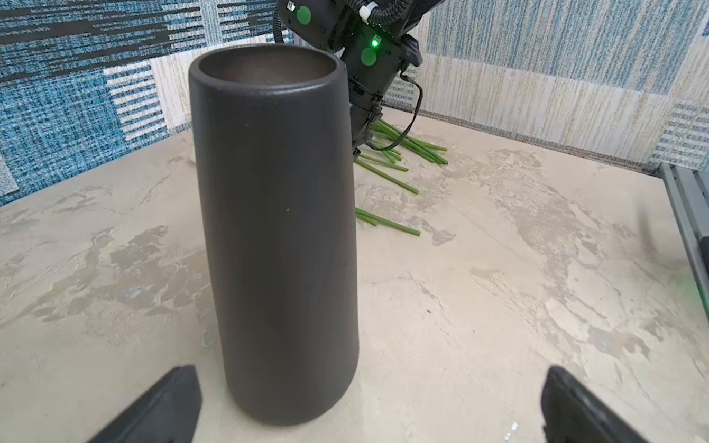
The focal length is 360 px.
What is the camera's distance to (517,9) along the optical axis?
55.8cm

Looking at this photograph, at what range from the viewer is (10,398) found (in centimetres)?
26.6

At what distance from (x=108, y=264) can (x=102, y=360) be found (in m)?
0.108

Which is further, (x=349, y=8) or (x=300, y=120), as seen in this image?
(x=349, y=8)

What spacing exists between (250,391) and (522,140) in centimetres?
63.1

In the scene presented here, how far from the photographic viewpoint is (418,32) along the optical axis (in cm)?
66.6

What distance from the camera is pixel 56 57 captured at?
45.3cm

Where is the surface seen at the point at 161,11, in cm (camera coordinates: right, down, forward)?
(-30.1, -30.7, 53.7)

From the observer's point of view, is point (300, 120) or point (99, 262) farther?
point (99, 262)

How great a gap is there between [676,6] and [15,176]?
2.993 ft

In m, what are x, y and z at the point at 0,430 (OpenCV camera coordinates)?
(-0.227, 0.124, 0.251)

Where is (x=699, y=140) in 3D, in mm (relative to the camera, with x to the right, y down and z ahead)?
(538, -118, 525)

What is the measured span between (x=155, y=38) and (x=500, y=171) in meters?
0.570

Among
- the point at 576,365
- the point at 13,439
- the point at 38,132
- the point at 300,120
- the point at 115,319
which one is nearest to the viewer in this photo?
the point at 300,120

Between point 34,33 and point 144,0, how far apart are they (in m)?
0.149

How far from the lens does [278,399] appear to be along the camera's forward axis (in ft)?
0.749

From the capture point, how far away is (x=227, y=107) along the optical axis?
0.446 ft

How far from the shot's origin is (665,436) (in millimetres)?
254

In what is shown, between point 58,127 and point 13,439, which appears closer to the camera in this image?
point 13,439

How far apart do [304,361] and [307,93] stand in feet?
0.470

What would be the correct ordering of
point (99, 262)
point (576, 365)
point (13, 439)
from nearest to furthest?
point (13, 439) < point (576, 365) < point (99, 262)

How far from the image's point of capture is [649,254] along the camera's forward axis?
395 mm

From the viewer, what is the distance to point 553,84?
0.588 metres
